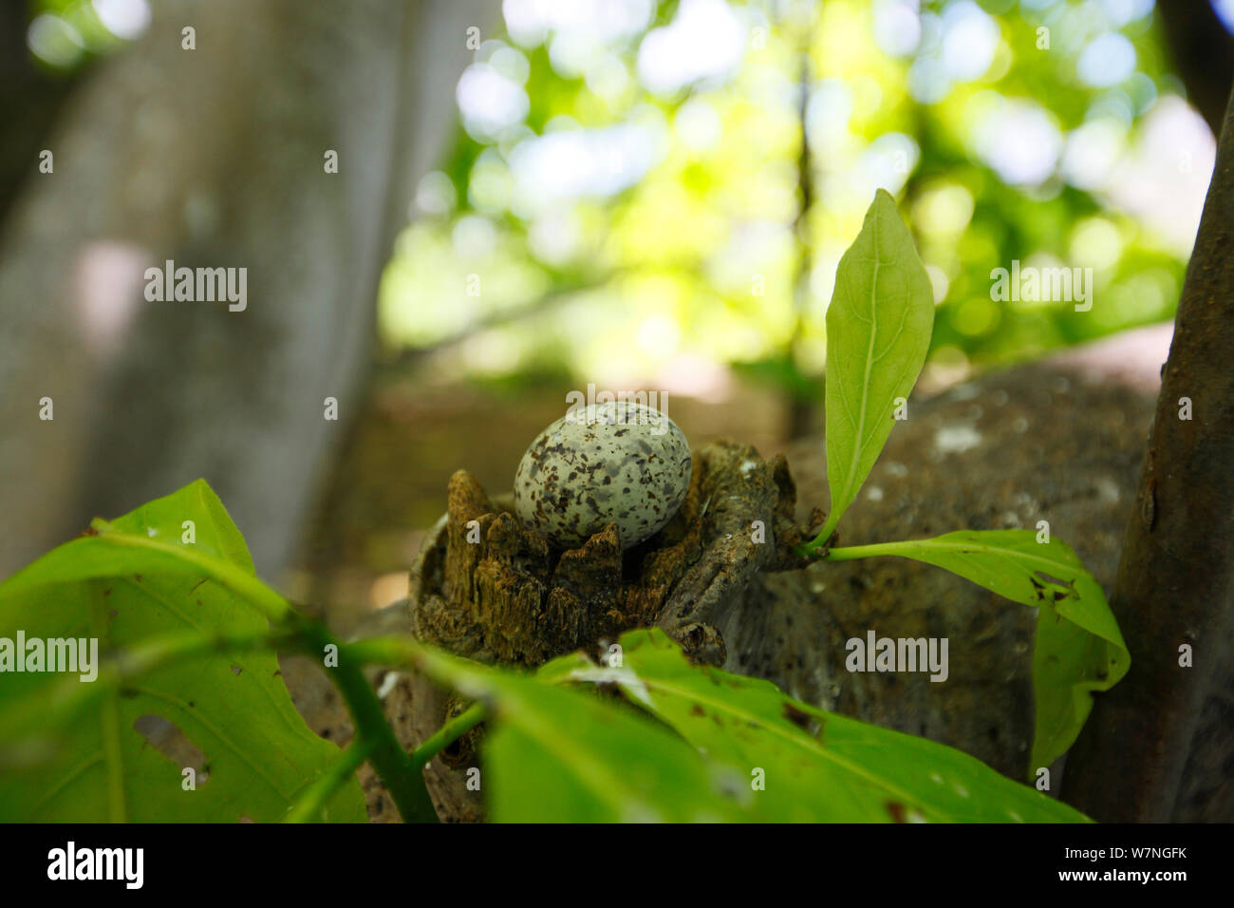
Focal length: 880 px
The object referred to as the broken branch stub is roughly 9.7 cm long.
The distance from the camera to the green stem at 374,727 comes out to 14.8 cm.
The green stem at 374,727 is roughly 0.6 cm across.
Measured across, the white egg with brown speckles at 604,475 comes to 3.8 cm.
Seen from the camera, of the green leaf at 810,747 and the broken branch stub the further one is the broken branch stub.
